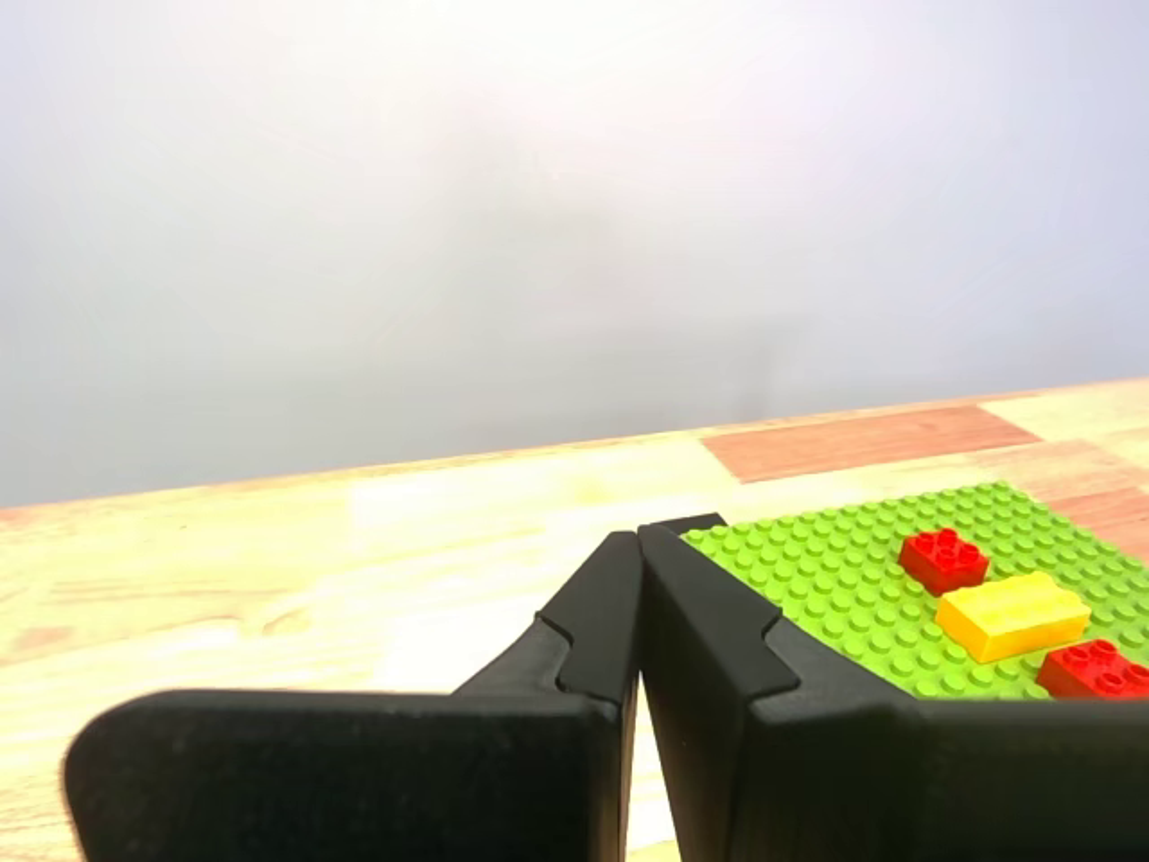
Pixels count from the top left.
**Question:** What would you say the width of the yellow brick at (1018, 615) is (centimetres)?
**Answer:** 3.7 cm

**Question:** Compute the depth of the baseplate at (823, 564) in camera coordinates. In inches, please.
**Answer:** 16.0 in

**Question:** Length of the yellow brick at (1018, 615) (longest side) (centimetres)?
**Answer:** 6.7 cm

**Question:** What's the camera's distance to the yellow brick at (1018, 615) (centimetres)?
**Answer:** 34.2 cm

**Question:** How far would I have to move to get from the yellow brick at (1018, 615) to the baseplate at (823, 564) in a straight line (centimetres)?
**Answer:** 9.9 cm

